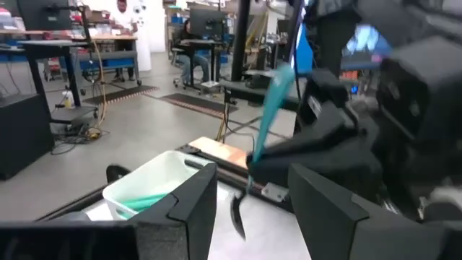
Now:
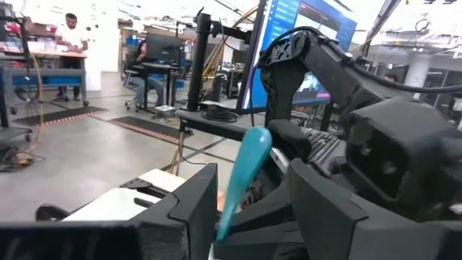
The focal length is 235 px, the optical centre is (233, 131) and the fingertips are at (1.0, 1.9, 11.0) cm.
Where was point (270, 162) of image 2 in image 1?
[306, 109]
